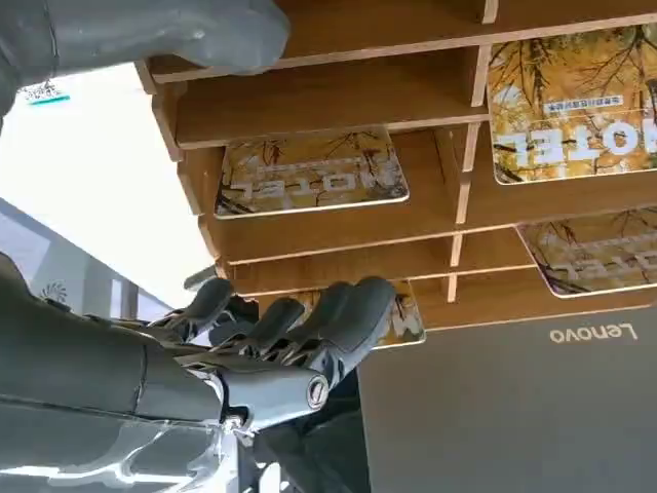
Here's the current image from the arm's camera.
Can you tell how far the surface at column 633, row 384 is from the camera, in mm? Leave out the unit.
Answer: 333
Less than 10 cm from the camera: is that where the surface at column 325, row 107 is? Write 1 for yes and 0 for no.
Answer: 0
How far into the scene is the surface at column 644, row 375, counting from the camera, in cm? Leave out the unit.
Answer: 33.6
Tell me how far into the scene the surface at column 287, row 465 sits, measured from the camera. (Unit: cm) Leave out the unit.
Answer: 59.1
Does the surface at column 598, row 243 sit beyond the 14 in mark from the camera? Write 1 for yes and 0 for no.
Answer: 0
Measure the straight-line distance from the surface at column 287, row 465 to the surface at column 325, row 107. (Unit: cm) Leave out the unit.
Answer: 56.0
